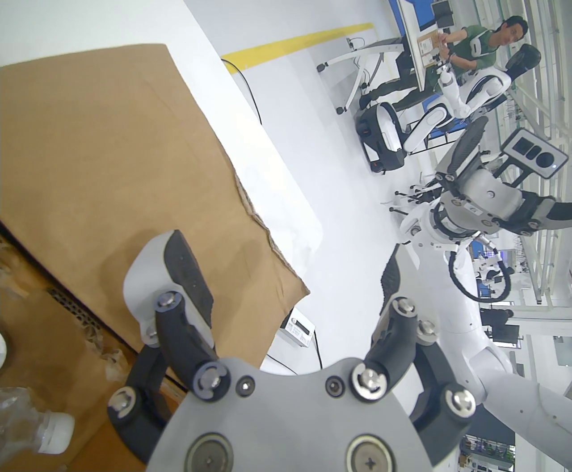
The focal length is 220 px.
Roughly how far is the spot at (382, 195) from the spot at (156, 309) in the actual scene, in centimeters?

The distance separating the spot at (382, 195) and the spot at (156, 309) is roughly 272.4 cm.

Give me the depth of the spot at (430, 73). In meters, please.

The spot at (430, 73) sits 1.646 m from the camera.

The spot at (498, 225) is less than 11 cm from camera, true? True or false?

False

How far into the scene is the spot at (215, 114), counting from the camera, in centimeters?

In camera coordinates, the spot at (215, 114) has a depth of 32.9 cm.

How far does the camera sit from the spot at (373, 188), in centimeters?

The depth of the spot at (373, 188) is 232.3 cm.

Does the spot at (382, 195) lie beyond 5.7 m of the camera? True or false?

False

